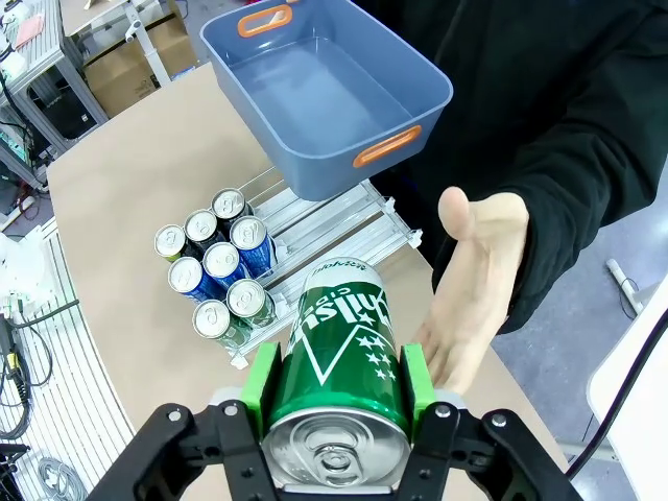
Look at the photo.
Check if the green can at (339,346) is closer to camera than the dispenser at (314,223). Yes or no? yes
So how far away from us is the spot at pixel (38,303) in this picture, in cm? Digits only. 75.4
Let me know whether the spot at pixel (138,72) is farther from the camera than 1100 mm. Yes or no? yes
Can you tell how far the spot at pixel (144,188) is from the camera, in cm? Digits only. 70.7
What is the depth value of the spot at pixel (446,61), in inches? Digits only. 18.1
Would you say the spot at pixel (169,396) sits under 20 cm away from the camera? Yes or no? no
